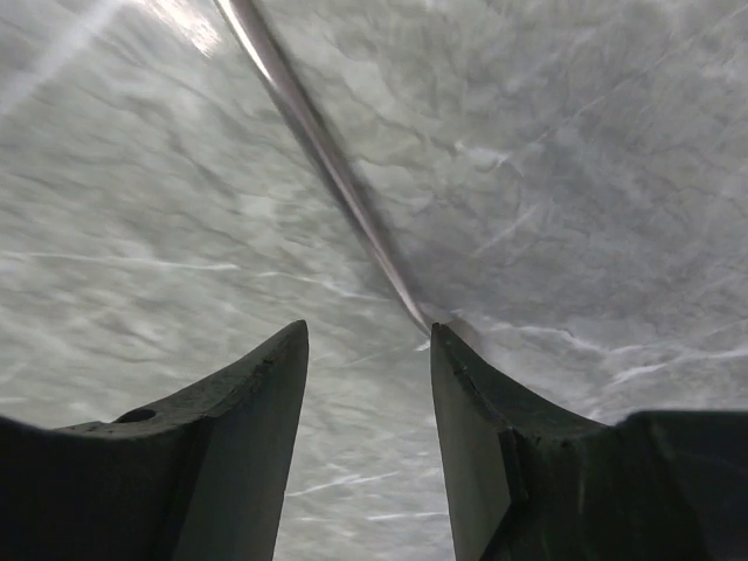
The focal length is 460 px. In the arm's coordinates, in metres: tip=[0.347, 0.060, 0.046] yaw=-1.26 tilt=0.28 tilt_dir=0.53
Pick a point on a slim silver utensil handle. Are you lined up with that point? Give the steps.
Slim silver utensil handle: at (248, 23)
Going straight down, the gripper lands at: (374, 279)
Gap right in the image ~ -0.033 m
Gap up in the image ~ 0.086 m
Image right, in the arm's axes = (cos(yaw), sin(yaw)) = (cos(-1.26), sin(-1.26)) = (0.306, -0.952)
Image up, in the arm's axes = (-sin(yaw), cos(yaw)) = (0.952, 0.306)
Move = gap right * image right + gap up * image up = -0.033 * (0.306, -0.952) + 0.086 * (0.952, 0.306) = (0.072, 0.058) m
Goal = tip + move = (0.347, 0.060) + (0.072, 0.058) = (0.419, 0.118) m
Distance to move = sqrt(0.072**2 + 0.058**2) = 0.092 m
Lined up (within 0.02 m)? 0.092 >= 0.02, so no
